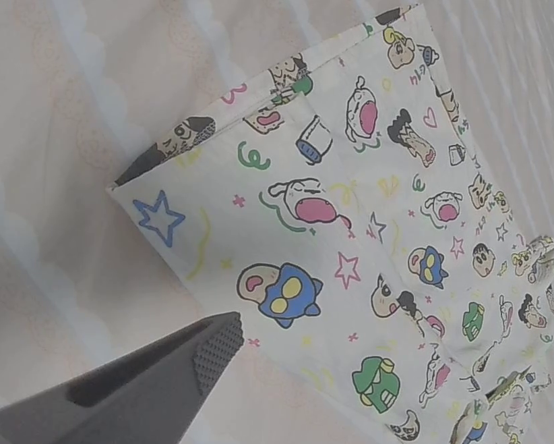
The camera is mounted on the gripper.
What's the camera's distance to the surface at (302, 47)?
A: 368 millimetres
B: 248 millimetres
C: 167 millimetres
B
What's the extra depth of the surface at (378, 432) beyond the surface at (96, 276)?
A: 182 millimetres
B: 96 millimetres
B
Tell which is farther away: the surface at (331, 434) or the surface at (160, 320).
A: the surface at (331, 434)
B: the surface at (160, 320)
A
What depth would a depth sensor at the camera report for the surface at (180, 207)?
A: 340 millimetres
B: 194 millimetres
B
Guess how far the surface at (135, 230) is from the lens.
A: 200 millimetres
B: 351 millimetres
A
